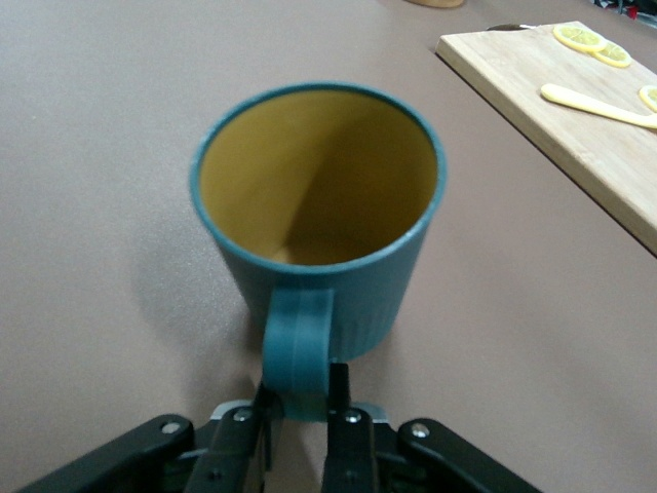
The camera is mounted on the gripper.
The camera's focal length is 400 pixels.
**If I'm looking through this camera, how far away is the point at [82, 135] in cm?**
It's 24.9 cm away.

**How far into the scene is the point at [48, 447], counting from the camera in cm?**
The camera is 15.4 cm from the point at [48, 447].

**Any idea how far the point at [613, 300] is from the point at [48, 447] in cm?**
Best guess: 31.4 cm.

